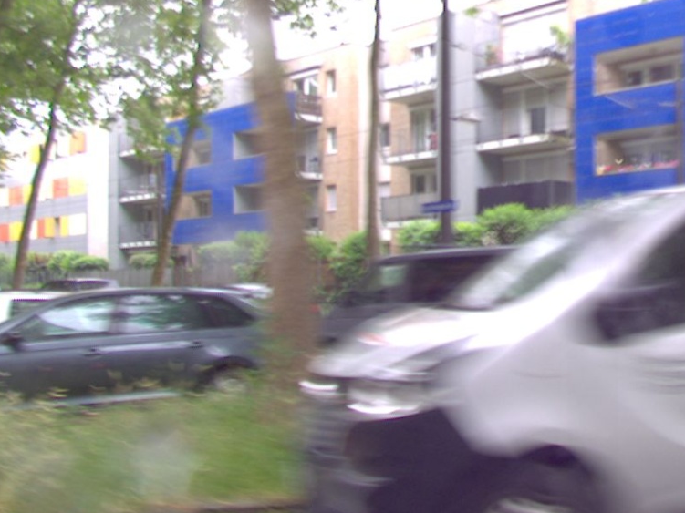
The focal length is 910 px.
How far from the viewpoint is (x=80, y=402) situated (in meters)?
9.44

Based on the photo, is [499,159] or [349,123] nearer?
[499,159]

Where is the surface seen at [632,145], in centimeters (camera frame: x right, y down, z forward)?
(970, -367, 2945)

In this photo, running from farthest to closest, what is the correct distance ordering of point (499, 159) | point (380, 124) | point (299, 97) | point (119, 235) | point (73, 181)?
point (73, 181) → point (119, 235) → point (299, 97) → point (499, 159) → point (380, 124)

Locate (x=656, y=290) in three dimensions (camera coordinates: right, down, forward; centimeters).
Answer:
(195, 20, 543)

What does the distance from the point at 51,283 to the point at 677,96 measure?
4366 cm

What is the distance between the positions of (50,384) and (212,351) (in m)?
1.49

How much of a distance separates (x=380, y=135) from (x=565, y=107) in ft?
55.4

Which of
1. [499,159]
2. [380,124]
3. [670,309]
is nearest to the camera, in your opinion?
[670,309]

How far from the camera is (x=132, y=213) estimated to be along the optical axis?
61.1 meters

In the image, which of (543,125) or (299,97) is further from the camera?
(299,97)

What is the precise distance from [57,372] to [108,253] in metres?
60.5

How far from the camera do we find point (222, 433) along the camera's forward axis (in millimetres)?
8005

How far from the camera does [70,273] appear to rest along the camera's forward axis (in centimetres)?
5823

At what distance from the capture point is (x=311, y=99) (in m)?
47.6

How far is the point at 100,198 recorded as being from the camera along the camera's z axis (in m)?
68.3

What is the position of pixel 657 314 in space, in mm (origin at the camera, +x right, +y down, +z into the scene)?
(2004, 362, 5574)

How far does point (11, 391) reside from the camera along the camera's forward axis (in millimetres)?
9396

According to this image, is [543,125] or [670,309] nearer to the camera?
[670,309]

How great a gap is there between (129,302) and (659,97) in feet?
98.9

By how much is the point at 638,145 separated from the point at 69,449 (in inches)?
973

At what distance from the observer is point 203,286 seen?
149 feet

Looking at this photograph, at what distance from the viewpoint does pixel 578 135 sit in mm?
31342
